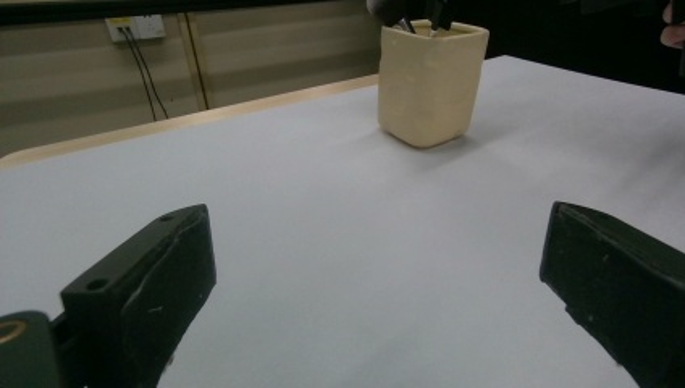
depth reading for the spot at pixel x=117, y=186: 31cm
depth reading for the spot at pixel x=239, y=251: 24cm
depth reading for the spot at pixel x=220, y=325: 19cm
